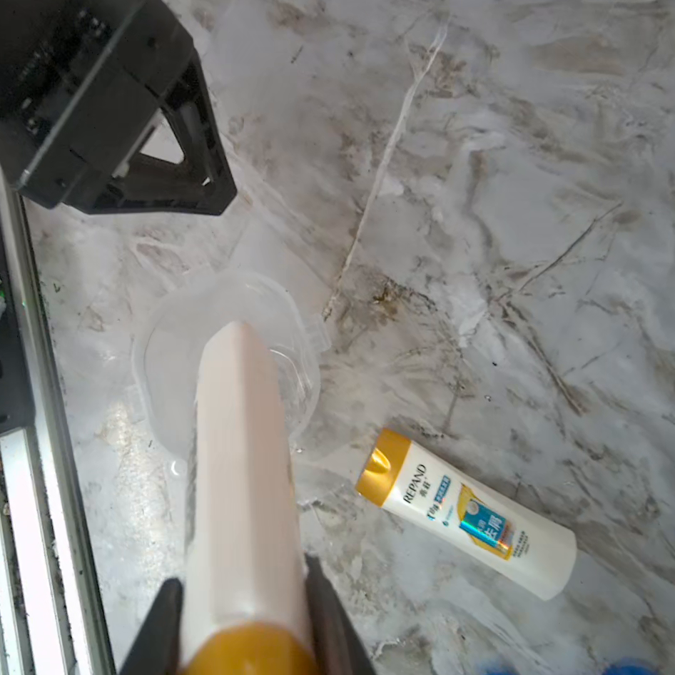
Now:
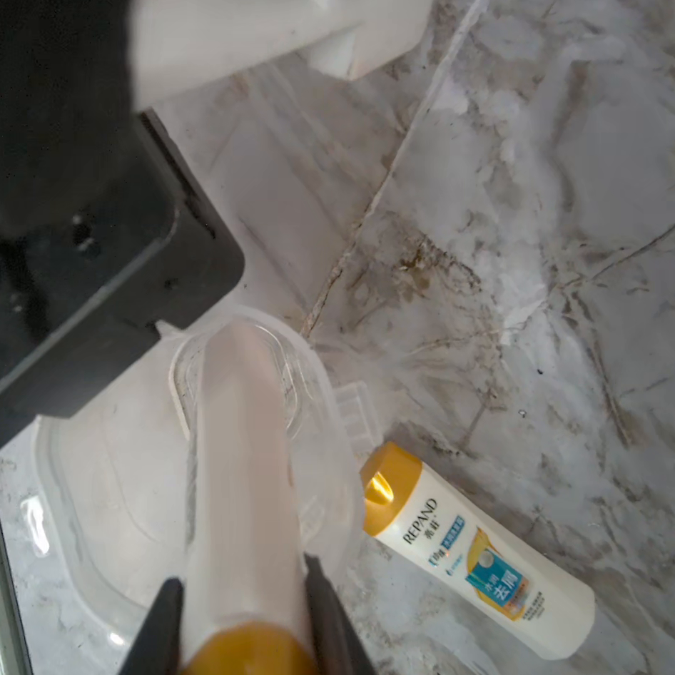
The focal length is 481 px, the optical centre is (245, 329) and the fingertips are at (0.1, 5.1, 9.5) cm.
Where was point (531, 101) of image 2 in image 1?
[447, 180]
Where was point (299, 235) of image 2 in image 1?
[297, 290]
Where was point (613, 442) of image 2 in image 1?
[567, 411]
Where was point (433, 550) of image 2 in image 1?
[428, 506]
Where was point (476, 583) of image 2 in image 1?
[468, 529]
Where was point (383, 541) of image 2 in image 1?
[390, 509]
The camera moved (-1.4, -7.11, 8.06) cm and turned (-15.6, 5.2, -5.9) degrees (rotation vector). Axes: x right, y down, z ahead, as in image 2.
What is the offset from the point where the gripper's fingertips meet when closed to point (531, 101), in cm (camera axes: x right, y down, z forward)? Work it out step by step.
Match in image 1: (447, 180)
Lens distortion: small
Corrected for the turn = (447, 180) rotated by (15.6, -5.2, 5.9) degrees = (441, 51)
Shift in x = 441 - 531 = -90 px
Pixels from centre = 441 - 245 = 196 px
Depth = (focal length × move right - pixels from centre × move ahead) / shift = (481 × (-1.4) - 196 × 8.06) / (-90) = (-673.4 - 1579.76) / (-90) = -2253.16 / (-90) = 25.0 cm
Right of the camera ≈ 14.9 cm
Down from the camera ≈ -11.1 cm
Offset = (right, down, depth) - fingertips = (14.9, -11.1, 25.0) - (0.1, 5.1, 9.5) = (14.8, -16.2, 15.5) cm
Between the fingers? no
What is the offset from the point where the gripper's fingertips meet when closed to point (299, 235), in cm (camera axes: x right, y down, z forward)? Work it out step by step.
Match in image 1: (297, 290)
Lens distortion: small
Corrected for the turn = (297, 290) rotated by (15.6, -5.2, 5.9) degrees = (266, 156)
Shift in y = 156 - 235 = -79 px
Pixels from centre = 156 - 329 = -173 px
Depth = (focal length × move down - pixels from centre × move ahead) / shift = (481 × (-7.11) - (-173) × 8.06) / (-79) = (-3419.91 - (-1394.38)) / (-79) = -2025.53 / (-79) = 25.6 cm
Right of the camera ≈ 2.9 cm
Down from the camera ≈ -4.7 cm
Offset = (right, down, depth) - fingertips = (2.9, -4.7, 25.6) - (0.1, 5.1, 9.5) = (2.8, -9.8, 16.1) cm
Between the fingers? no
